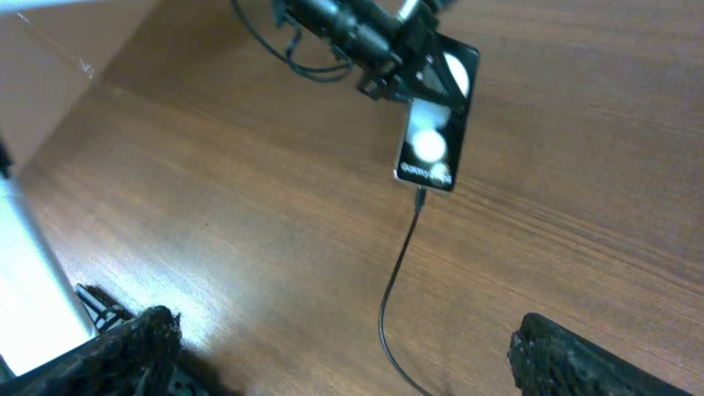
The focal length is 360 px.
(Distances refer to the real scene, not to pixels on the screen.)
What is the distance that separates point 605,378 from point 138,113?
0.791m

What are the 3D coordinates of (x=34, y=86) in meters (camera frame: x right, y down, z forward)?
(-0.611, -0.216, 0.688)

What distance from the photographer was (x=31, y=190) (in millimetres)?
678

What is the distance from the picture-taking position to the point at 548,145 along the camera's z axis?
433 millimetres

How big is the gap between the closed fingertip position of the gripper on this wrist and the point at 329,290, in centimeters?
34.9

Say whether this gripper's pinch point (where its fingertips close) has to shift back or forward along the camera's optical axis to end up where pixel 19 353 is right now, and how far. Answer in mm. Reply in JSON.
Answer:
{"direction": "forward", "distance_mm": 167}

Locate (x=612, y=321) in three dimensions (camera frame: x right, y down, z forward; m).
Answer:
(0.255, 0.121, 0.342)

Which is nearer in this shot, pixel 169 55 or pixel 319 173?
pixel 319 173

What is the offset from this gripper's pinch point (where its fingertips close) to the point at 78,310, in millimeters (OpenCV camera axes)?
(-217, 56, 190)

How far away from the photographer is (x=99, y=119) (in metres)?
0.711

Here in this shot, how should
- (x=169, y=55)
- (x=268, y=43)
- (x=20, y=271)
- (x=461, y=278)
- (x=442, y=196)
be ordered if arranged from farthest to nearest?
1. (x=169, y=55)
2. (x=268, y=43)
3. (x=442, y=196)
4. (x=461, y=278)
5. (x=20, y=271)

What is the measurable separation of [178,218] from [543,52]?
58.3 cm

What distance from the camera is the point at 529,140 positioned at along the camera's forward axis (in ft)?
1.451

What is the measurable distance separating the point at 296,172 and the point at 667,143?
0.451m

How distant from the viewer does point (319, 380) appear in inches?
15.58

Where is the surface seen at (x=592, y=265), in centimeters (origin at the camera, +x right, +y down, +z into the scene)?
(25.2, 7.1, 36.7)

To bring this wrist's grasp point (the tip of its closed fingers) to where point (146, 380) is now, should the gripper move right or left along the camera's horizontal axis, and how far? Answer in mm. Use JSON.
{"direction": "left", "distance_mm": 47}

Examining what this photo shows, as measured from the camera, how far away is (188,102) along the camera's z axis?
0.656 m

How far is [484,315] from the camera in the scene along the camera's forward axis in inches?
14.81

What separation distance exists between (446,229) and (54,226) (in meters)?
0.660

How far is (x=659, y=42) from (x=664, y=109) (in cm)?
10.3

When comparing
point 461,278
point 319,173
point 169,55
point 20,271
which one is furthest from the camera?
point 169,55

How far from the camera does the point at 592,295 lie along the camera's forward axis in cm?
35.6

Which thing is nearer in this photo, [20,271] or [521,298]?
[20,271]

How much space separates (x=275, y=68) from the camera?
627 mm

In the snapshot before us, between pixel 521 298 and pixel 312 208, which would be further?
pixel 312 208

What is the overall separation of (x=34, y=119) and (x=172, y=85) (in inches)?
11.35
